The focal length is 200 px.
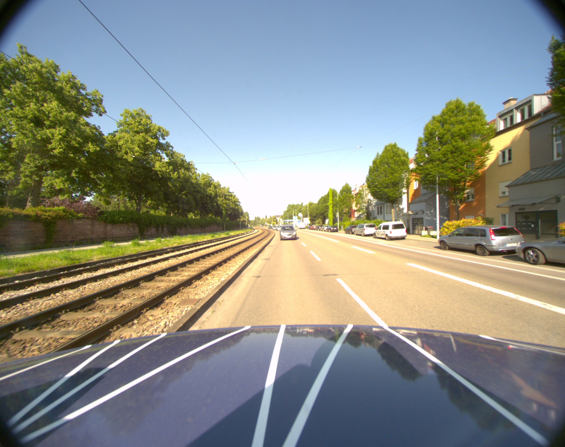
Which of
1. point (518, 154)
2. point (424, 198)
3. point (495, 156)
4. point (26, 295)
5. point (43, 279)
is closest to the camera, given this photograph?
point (26, 295)

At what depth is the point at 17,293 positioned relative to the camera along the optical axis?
5358 millimetres

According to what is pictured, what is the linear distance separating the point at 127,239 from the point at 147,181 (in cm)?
1083

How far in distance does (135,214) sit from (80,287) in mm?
17677

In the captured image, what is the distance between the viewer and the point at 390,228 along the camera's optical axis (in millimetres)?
19674

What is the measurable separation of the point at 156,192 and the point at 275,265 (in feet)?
86.1

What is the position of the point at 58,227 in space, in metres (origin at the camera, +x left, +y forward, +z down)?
(15.25, 13.44, 0.12)

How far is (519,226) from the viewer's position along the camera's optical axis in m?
13.4

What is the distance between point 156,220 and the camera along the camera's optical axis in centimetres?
2368

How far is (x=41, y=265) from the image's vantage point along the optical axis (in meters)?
7.33

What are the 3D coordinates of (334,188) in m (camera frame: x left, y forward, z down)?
(-14.91, 57.91, -10.98)

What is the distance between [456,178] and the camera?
53.2 ft

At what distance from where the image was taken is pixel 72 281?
21.6ft

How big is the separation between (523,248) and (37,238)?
2560cm

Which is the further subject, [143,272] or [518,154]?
[518,154]

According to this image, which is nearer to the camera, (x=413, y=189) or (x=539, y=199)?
(x=539, y=199)

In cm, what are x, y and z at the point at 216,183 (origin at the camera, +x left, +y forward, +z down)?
(1745, 5155, -1086)

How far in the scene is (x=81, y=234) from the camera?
1499 cm

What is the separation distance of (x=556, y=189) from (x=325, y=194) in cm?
5394

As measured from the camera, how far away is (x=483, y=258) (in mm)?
10173

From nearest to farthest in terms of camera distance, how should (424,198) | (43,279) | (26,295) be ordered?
(26,295) → (43,279) → (424,198)

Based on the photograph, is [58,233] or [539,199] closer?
[539,199]

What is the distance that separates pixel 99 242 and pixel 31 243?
4.56m
